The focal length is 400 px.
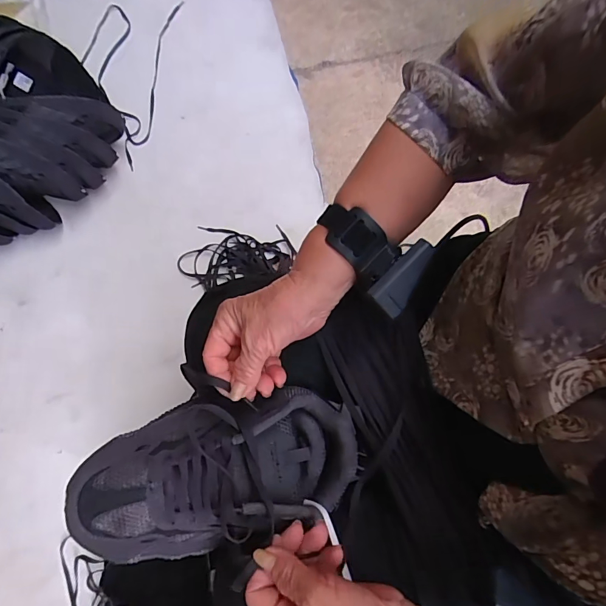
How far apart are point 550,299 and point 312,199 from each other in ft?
2.332

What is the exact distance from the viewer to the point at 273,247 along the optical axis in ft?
2.762

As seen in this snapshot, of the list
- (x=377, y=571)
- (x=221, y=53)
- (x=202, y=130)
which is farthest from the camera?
(x=221, y=53)

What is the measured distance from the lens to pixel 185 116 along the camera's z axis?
0.921 meters

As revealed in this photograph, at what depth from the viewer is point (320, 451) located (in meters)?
0.391

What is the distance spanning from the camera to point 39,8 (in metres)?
1.001

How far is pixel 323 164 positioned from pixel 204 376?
0.714 m

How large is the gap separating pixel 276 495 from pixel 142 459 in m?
0.121

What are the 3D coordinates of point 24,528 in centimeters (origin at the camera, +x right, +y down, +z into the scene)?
(-47.6, 38.4, 66.4)

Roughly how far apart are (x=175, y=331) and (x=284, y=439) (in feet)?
1.599

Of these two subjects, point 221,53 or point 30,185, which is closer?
point 30,185

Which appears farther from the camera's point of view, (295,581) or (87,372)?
(87,372)

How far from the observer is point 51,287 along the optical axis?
0.796 metres

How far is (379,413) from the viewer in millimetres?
360

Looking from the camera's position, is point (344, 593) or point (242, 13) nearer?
point (344, 593)

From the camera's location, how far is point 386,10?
1.080 meters

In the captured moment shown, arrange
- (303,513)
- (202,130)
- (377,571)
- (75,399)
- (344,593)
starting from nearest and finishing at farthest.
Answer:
1. (344,593)
2. (303,513)
3. (377,571)
4. (75,399)
5. (202,130)

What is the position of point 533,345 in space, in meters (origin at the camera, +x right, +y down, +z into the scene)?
(0.133, 0.024, 0.238)

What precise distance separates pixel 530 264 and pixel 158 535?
343 mm

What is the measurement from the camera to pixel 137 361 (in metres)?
0.774

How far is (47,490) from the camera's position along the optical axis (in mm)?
693

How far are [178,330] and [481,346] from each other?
1.973ft

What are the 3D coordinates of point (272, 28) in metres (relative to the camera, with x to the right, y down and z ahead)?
(-0.083, -0.715, 1.034)
